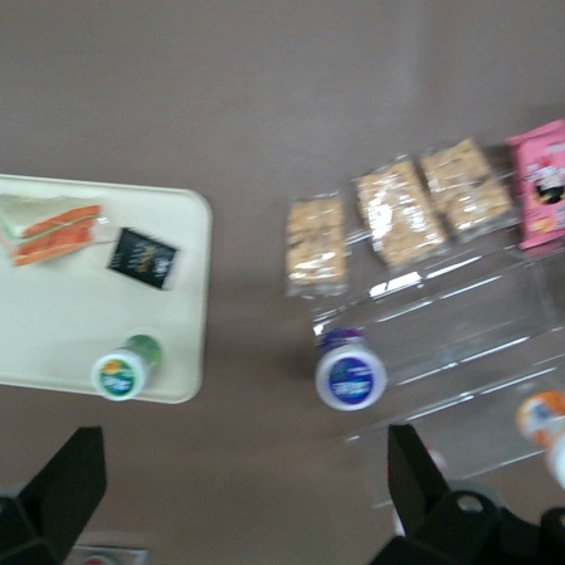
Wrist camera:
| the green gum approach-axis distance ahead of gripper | 35.5cm |
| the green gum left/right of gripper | left |
